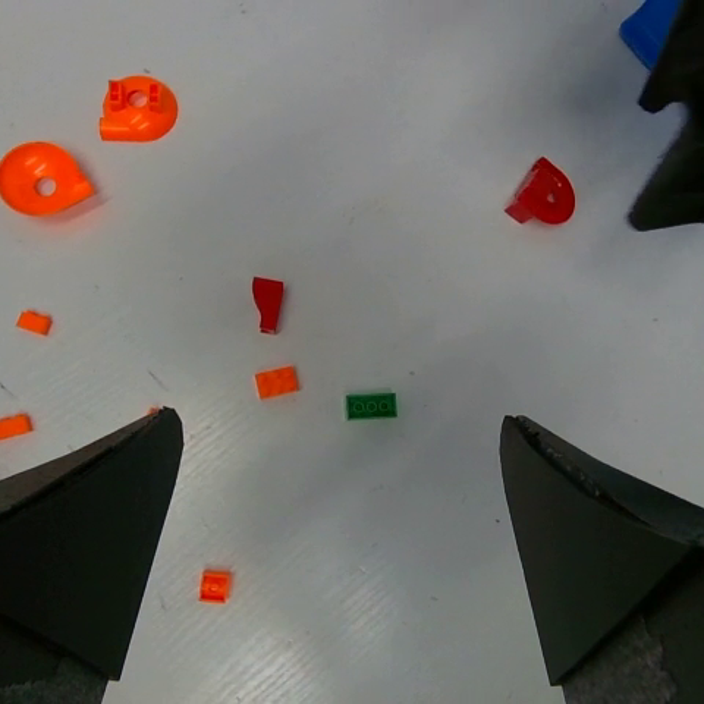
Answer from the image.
The small orange brick at pixel [3, 429] and the orange lego at pixel [140, 106] differ in distance from the gripper's fingertips, and the farther object is the orange lego.
Vertical direction in the photo, the red arched lego at pixel [544, 197] to the small orange brick at pixel [3, 429]: down.
The red arched lego at pixel [544, 197] is out of line with the gripper, and to fix that it must be moved in the image to the left.
